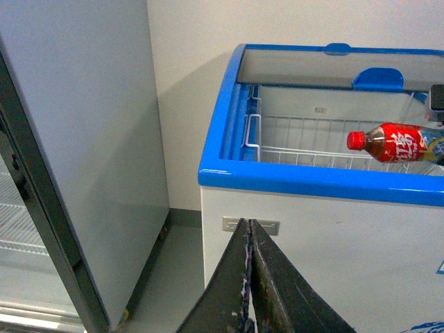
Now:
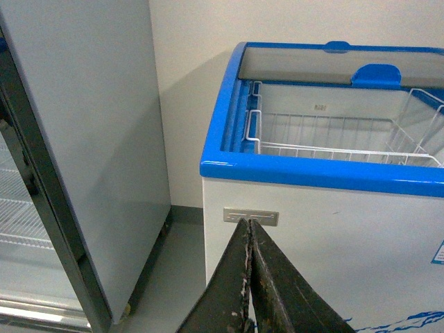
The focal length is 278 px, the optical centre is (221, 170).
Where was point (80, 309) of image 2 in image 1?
[76, 315]
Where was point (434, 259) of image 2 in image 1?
[440, 269]
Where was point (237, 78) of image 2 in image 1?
[236, 82]
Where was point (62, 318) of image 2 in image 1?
[58, 324]
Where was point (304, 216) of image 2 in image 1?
[305, 226]
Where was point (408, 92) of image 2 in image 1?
[410, 95]
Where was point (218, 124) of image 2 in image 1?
[216, 130]
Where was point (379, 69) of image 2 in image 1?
[382, 72]
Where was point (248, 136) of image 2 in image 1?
[248, 142]
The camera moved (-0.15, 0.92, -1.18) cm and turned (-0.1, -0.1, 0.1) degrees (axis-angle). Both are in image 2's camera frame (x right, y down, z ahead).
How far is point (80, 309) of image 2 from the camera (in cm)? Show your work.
In image 1: (76, 315)
Lens distortion: small
With the camera's turn undone = (76, 315) rotated by (0.1, 0.1, -0.1) degrees = (77, 315)
Parallax in y = 315 − 309 = 6 px, too small to triangulate
Depth ≈ 76.8 cm
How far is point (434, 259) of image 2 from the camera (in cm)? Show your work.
In image 1: (440, 269)
Lens distortion: small
With the camera's turn undone = (440, 269) rotated by (0.1, 0.1, -0.1) degrees = (441, 268)
Parallax in y = 268 − 259 = 9 px, too small to triangulate
Depth ≈ 37.0 cm
